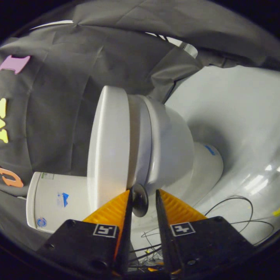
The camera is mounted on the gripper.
The depth of the toilet lid at pixel column 108, row 144 is 12.0cm.
How much farther point column 97, row 93 is than point column 68, row 205 from the camera: 36.5cm.
From the lens, the white tank at pixel column 55, row 200 is about 37.8cm away.
